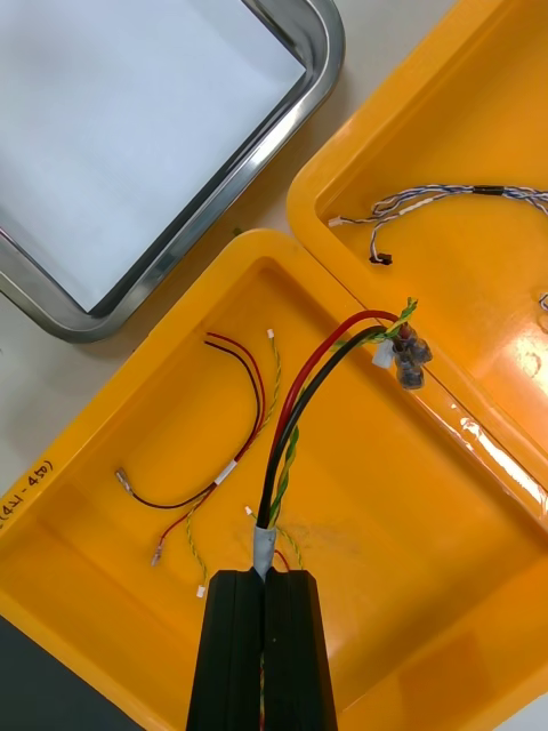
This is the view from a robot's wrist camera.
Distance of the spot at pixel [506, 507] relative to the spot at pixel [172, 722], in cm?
28.6
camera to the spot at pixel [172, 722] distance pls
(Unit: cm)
31.4
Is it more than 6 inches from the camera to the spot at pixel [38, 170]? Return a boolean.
True
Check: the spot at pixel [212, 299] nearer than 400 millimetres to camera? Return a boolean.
True
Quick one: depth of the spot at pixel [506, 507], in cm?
33.5
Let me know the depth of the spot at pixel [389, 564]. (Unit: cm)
34.7
